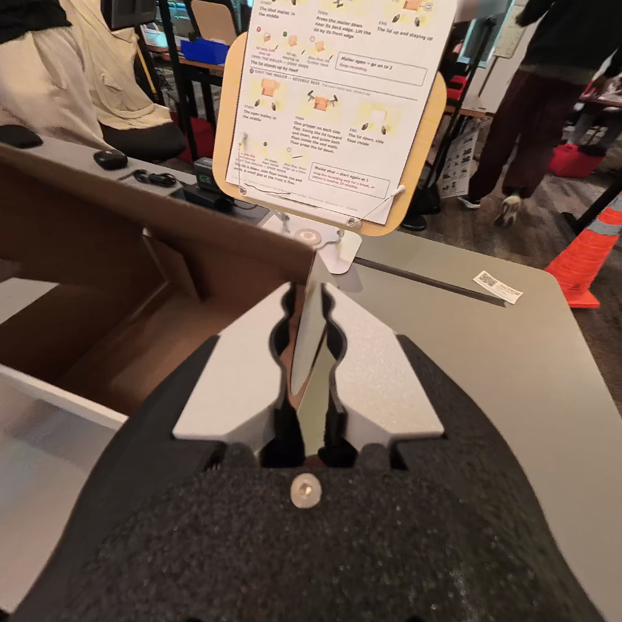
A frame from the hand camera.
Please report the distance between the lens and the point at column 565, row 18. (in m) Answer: 1.395 meters.
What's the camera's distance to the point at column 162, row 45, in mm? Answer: 2044 millimeters.
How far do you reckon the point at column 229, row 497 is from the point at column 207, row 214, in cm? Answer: 14.5 centimeters.
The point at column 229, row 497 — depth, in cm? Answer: 4.9 centimeters.
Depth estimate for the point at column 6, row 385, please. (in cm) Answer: 32.5 centimeters.
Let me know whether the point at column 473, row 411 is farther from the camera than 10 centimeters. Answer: No.
